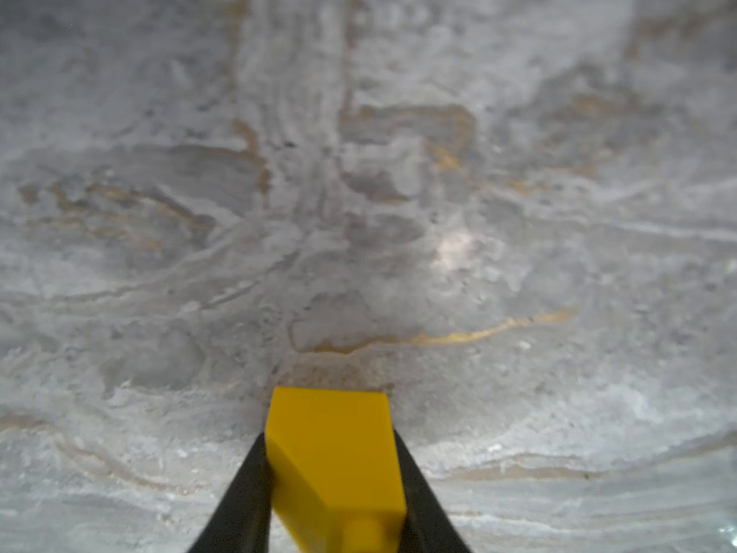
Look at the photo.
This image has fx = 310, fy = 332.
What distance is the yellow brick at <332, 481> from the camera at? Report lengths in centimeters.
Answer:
approx. 7.1 cm
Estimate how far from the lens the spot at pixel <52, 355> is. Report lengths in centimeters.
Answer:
approx. 7.0 cm
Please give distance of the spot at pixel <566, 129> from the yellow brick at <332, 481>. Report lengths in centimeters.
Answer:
approx. 8.1 cm
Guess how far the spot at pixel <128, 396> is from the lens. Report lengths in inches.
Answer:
approx. 3.1 in
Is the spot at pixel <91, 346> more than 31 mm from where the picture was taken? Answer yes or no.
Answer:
yes
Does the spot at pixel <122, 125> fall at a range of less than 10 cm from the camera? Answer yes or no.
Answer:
yes
